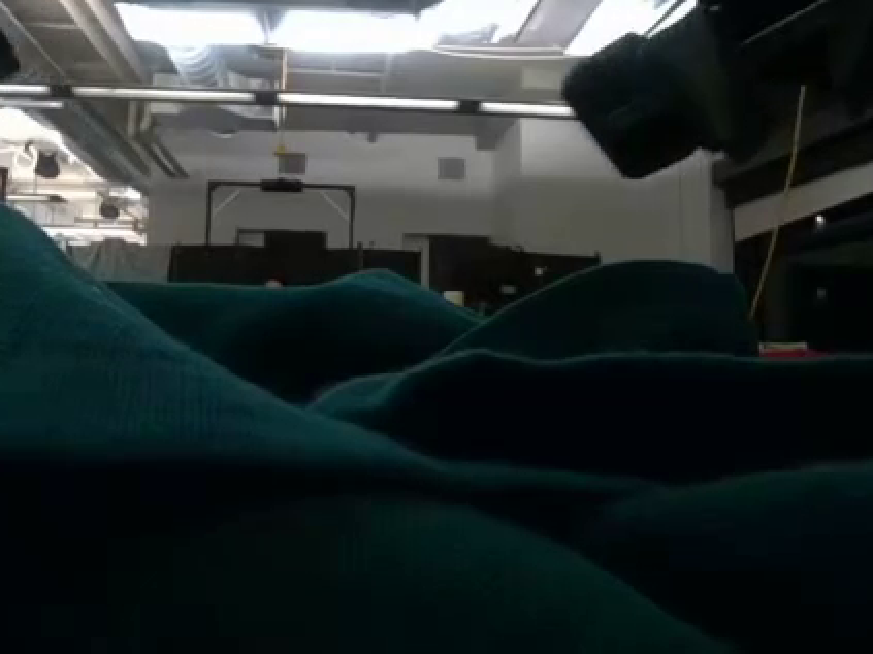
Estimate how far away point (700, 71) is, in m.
0.249
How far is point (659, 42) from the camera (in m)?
0.267
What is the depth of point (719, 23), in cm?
27.1
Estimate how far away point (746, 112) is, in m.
0.242
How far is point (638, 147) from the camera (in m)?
0.328
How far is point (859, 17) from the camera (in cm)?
20.1
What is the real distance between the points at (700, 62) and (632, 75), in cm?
5.6
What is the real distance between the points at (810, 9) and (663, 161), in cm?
8.0
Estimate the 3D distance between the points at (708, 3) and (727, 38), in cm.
1.9
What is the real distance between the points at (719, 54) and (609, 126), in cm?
6.7
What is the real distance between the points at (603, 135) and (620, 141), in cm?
1.6
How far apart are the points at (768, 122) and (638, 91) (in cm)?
6.1
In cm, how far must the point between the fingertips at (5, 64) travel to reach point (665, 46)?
24.6
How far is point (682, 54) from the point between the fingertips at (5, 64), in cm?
24.9
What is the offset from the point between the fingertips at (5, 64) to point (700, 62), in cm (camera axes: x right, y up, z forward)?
25.0, 0.8, 2.2
